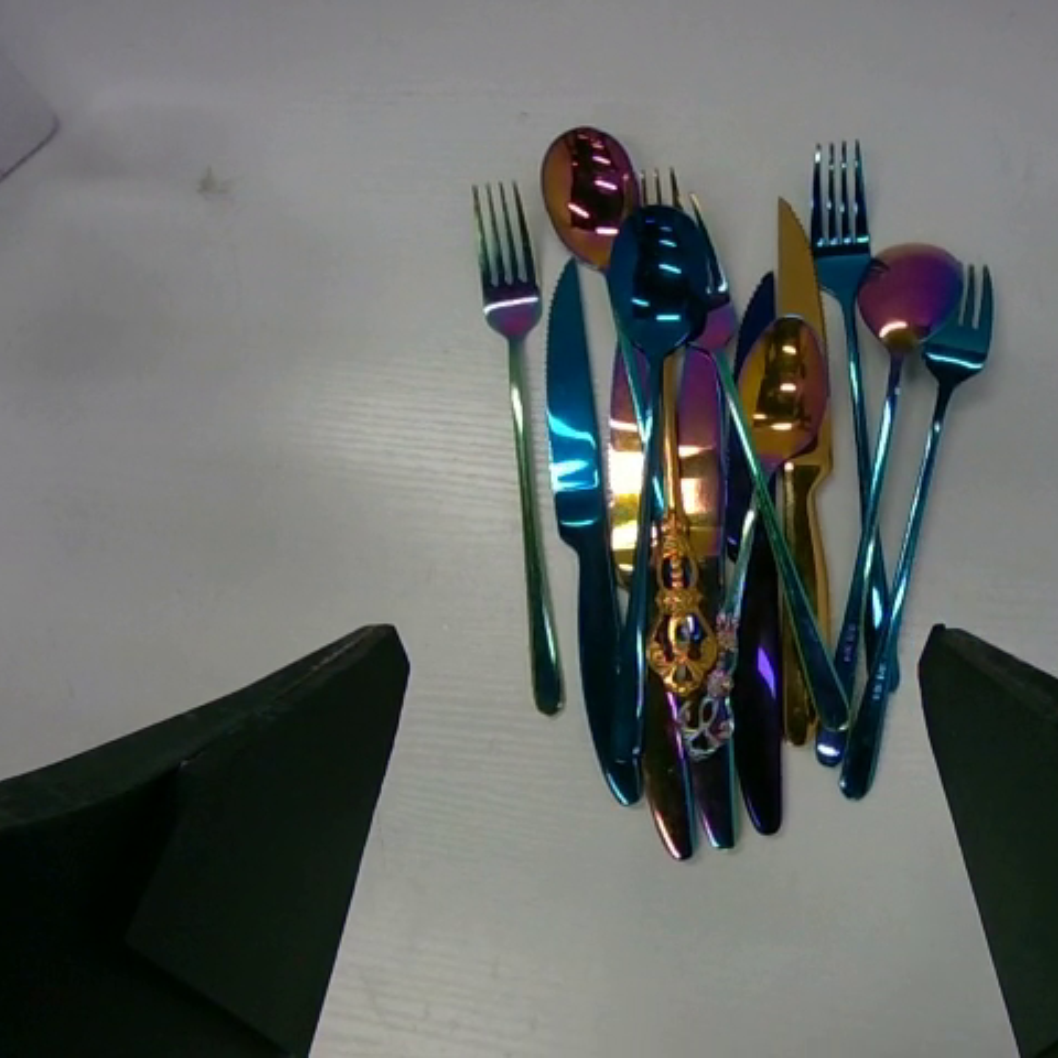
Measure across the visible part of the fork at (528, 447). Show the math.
Physical span ≈ 21.9 cm
Edges: (499, 183), (557, 711)
Span in the image = √((557 - 499)² + (711 - 183)²) = 531 px
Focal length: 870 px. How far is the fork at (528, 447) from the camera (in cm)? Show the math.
Distance = focal length · physical span / span in the image = 870 · 21.9 / 531 = 35.9 cm
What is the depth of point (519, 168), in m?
0.367
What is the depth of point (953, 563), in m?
0.322
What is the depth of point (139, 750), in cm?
9.1
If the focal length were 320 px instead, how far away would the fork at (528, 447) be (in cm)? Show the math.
Distance = focal length · physical span / span in the image = 320 · 21.9 / 531 = 13.2 cm
